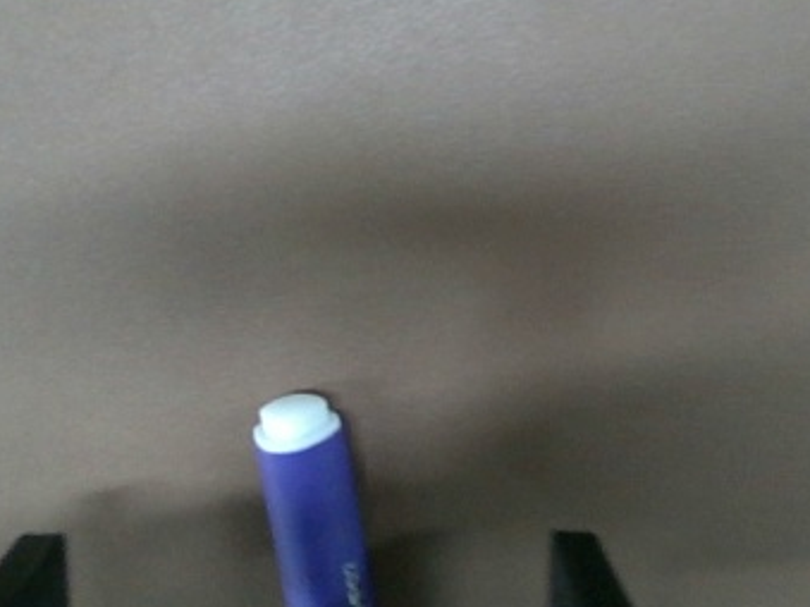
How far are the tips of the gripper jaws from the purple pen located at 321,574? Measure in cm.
The gap is 0.7cm.
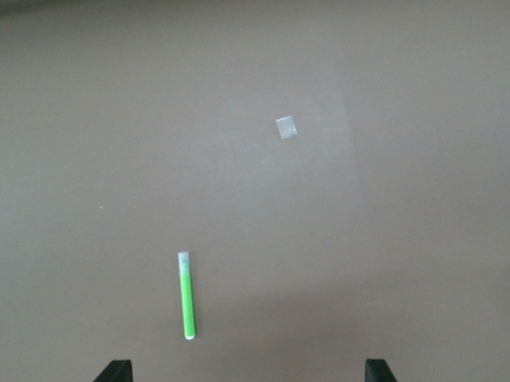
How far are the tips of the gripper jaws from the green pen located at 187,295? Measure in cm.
The gap is 44.5cm.
